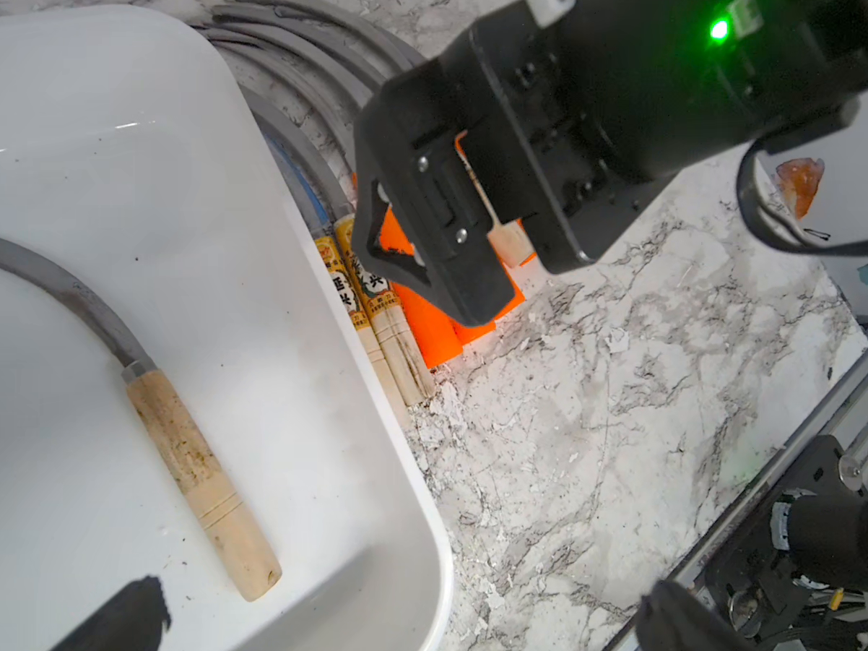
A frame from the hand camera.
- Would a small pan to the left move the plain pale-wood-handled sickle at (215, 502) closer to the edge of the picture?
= no
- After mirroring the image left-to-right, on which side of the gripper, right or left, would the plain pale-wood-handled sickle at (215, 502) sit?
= right
